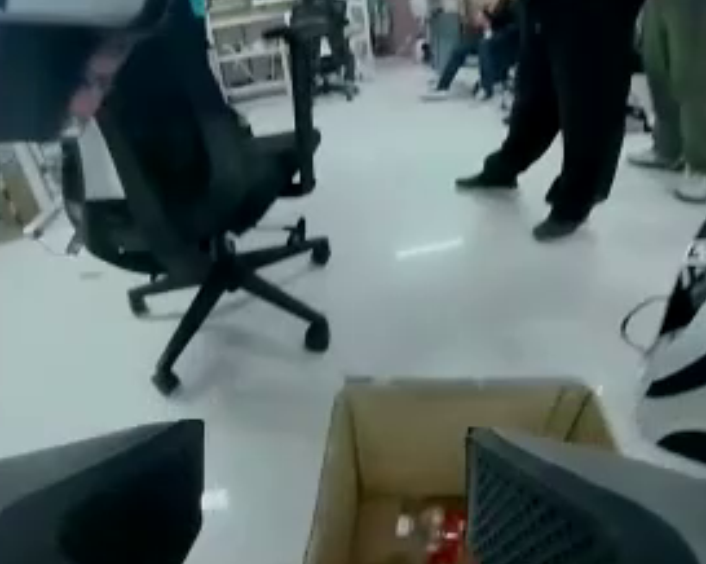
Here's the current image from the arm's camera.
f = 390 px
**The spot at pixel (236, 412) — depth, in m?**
0.838 m

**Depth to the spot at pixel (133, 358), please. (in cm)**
100.4 cm

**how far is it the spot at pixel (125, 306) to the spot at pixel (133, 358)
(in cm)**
28.4 cm

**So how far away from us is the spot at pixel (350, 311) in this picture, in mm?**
1075 mm

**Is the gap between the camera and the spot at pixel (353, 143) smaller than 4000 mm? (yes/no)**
Yes

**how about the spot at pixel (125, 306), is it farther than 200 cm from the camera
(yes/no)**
No

